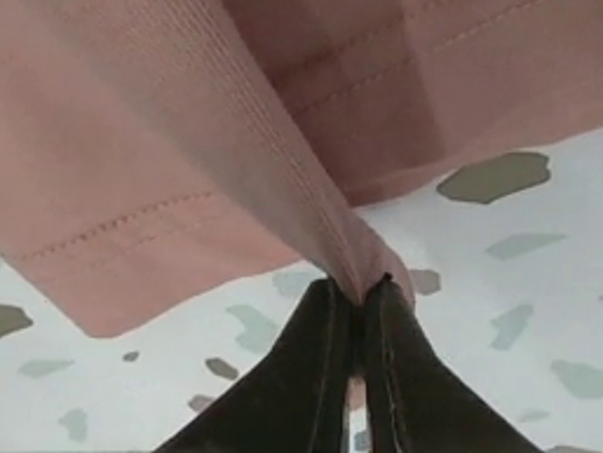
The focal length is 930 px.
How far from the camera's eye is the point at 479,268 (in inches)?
7.33

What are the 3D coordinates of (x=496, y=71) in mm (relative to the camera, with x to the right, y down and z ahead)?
(30, -24, 138)

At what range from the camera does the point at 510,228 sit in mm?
176

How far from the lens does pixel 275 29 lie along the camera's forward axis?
0.455ft

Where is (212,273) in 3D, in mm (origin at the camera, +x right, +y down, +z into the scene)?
(-17, 9, 186)

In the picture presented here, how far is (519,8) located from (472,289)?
0.251ft

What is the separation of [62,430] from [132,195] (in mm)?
107

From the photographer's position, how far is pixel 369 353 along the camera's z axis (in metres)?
0.110

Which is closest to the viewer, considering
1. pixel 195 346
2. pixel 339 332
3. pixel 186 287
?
pixel 339 332

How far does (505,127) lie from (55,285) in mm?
95

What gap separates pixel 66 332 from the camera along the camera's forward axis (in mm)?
215

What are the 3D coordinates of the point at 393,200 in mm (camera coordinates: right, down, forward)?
(17, -5, 172)

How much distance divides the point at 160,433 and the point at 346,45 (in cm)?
14.4

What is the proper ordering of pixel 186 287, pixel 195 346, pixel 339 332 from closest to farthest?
1. pixel 339 332
2. pixel 186 287
3. pixel 195 346

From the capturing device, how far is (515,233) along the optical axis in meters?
0.176

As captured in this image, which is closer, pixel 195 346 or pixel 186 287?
pixel 186 287

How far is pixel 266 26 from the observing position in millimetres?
138

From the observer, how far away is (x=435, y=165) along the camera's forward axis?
15.7cm

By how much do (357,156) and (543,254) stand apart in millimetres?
50

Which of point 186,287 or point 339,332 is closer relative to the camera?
point 339,332

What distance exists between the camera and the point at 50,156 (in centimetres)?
16.6

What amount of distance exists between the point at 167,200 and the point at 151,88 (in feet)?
0.184
